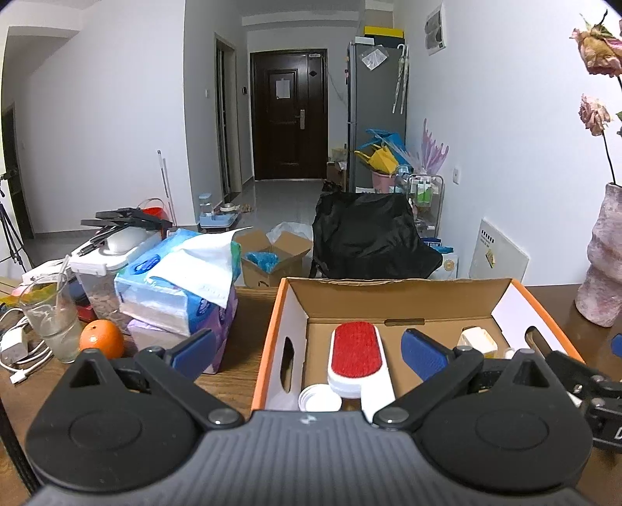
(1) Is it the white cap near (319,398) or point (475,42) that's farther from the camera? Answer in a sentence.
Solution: Comparing how far the white cap near (319,398) and point (475,42) are from the camera, the farther is point (475,42).
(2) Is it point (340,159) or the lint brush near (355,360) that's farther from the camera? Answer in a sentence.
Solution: Comparing how far point (340,159) and the lint brush near (355,360) are from the camera, the farther is point (340,159).
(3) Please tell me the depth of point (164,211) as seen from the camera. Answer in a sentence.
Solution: From the lens, point (164,211) is about 2504 mm away.
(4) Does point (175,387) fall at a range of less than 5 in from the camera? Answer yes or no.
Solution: Yes
